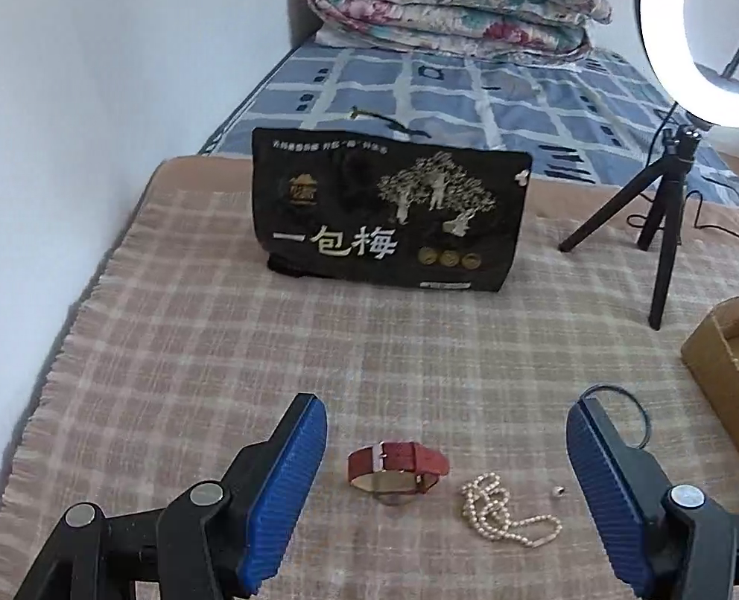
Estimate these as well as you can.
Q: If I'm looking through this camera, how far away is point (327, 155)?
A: 36.3 cm
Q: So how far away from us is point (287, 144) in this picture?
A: 36.2 cm
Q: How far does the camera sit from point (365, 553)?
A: 26.9 cm
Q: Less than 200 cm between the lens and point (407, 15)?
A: yes
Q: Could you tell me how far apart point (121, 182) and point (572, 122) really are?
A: 77.7 cm
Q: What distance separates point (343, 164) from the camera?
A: 36.7 cm
